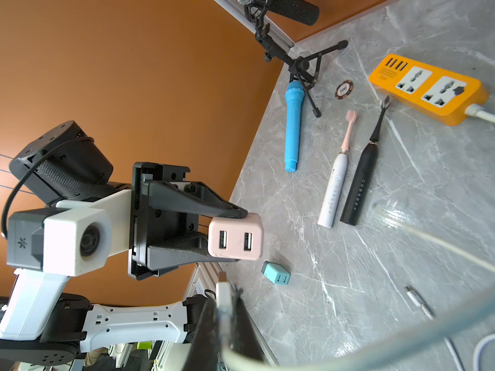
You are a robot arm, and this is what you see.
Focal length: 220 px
### Quick check: width of the pink charger?
Around 1.1 inches.

### Real size comparison: the pink charger versus the power strip @ [435, 90]. Which is bigger?
The power strip.

### Estimate the camera's range to the power strip @ [435, 90].
Around 11.9 inches.

